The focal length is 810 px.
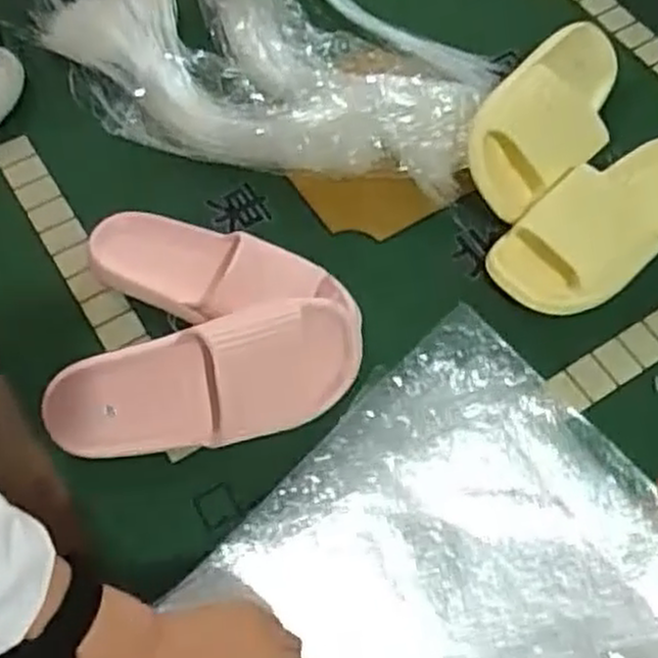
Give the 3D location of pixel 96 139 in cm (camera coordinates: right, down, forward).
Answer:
(-23.1, -18.9, 80.7)

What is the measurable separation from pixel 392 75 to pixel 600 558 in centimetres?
48.5

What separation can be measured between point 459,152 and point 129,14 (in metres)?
0.372

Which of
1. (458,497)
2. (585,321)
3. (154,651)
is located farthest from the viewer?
(585,321)

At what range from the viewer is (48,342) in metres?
0.780

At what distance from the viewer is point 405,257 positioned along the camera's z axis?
0.768m

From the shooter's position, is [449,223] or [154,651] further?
[449,223]

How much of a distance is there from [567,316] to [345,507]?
276 millimetres

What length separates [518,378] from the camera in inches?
26.03

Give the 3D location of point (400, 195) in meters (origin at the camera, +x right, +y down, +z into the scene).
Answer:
(0.068, -0.127, 0.779)

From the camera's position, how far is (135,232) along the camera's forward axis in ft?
2.420

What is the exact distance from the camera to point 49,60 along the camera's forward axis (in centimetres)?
83.6

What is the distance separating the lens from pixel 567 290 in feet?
2.421

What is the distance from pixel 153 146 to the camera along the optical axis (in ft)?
2.652

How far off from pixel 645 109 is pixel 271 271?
421mm

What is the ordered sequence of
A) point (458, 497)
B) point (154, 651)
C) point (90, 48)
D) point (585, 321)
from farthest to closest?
point (90, 48), point (585, 321), point (458, 497), point (154, 651)

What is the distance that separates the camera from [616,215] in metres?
0.754

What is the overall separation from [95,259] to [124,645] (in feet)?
1.243

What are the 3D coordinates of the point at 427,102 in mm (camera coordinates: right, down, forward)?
(95, -217, 784)

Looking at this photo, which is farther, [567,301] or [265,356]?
[567,301]

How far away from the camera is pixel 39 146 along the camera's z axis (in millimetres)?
798

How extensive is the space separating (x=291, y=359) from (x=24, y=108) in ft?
1.316

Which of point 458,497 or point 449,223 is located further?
point 449,223
